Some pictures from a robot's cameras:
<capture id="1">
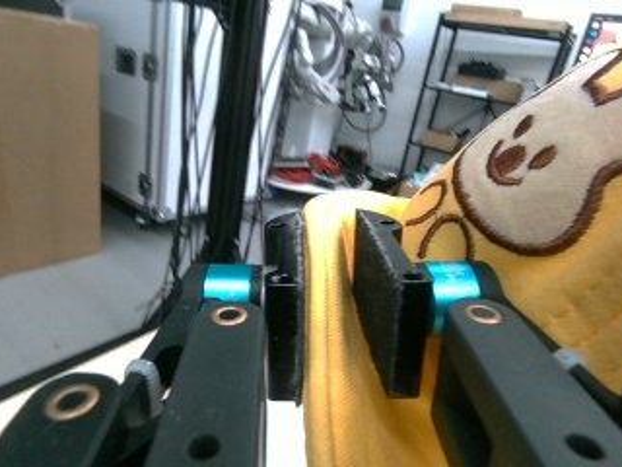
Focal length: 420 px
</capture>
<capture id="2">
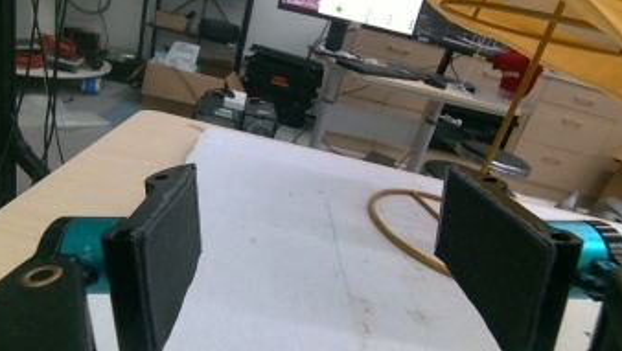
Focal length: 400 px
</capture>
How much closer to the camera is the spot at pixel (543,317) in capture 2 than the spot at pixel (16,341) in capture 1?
1.18 metres

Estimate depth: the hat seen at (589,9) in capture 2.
0.22 metres

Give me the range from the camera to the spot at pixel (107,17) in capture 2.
2.90 metres

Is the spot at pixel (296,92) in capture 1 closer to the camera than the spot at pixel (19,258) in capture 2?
nope

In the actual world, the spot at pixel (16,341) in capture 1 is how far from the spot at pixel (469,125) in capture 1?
2.97 metres

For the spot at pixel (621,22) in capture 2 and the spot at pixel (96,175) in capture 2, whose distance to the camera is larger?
the spot at pixel (96,175) in capture 2

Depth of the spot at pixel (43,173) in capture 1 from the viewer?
1.48 metres

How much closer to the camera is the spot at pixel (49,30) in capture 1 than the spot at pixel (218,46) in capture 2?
1.72 metres

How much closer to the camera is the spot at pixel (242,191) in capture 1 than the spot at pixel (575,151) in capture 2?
1.71 metres

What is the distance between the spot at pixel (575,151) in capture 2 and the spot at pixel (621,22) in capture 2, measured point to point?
3.24 metres

